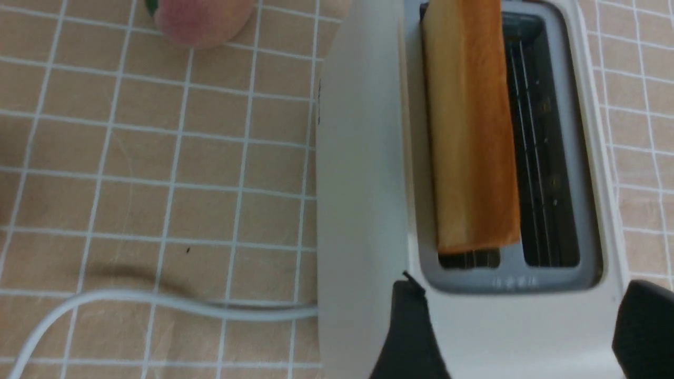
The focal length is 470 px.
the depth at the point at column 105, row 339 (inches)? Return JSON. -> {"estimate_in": 12.1}
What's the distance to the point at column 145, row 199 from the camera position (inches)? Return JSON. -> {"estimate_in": 13.1}
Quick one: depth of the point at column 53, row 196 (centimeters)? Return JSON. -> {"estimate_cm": 31.9}
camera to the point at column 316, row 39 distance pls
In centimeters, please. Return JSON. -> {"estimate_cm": 40.6}
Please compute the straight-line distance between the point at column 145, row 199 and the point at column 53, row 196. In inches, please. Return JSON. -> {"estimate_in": 2.2}
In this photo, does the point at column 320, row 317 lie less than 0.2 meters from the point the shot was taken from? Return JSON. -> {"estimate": false}
